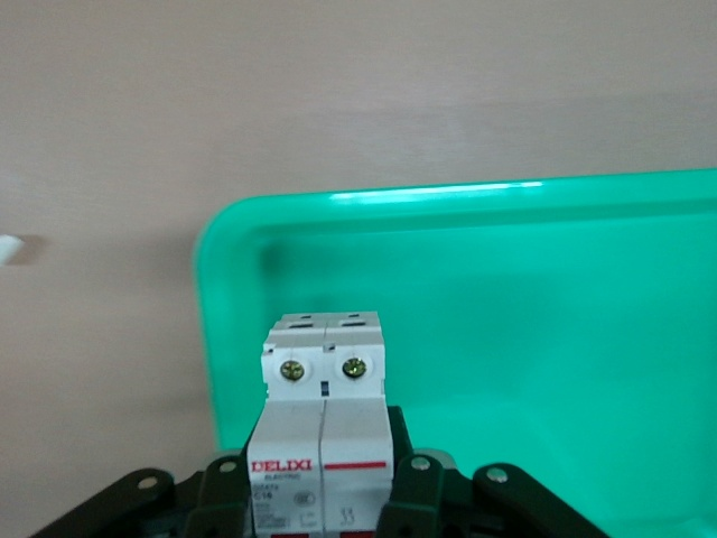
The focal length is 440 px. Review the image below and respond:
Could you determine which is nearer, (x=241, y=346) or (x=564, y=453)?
(x=241, y=346)

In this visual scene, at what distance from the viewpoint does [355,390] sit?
13.0 cm

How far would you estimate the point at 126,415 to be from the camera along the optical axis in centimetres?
26.5

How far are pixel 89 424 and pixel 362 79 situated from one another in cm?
26.2

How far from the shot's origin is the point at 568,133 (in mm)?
232

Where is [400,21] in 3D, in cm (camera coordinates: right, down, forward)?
(2.0, -12.8, 22.2)

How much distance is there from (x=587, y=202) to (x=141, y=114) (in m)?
0.236

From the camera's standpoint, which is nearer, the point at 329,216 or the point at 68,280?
the point at 329,216

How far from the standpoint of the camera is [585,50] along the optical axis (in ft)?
0.734

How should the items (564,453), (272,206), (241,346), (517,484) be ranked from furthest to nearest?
(564,453), (241,346), (272,206), (517,484)

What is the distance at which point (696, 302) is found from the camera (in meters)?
0.249

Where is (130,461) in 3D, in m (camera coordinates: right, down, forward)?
(-0.145, 0.120, 0.271)

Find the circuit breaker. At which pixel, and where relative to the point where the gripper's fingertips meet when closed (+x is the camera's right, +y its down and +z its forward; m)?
(323, 438), offset (0.001, -0.016, -0.051)

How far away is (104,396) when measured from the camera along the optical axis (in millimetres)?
262

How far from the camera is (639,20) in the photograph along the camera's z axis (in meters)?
0.221

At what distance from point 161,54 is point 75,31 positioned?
45mm

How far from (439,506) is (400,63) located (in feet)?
0.678

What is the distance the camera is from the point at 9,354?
257mm
